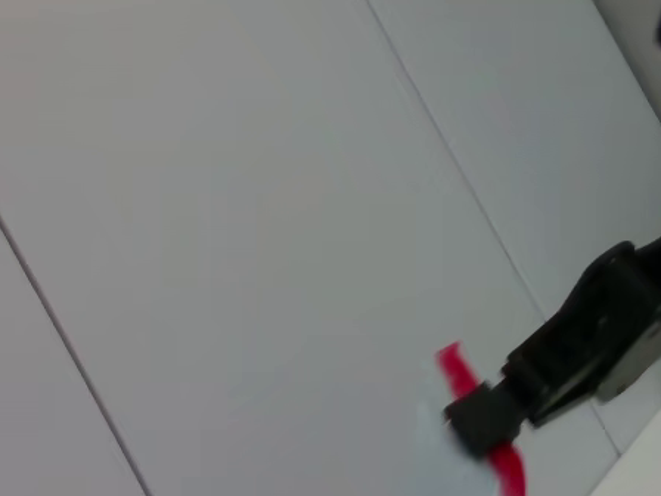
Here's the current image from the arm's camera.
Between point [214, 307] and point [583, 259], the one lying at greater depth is point [583, 259].
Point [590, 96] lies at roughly 75 cm from the camera.
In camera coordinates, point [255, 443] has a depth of 47 cm.
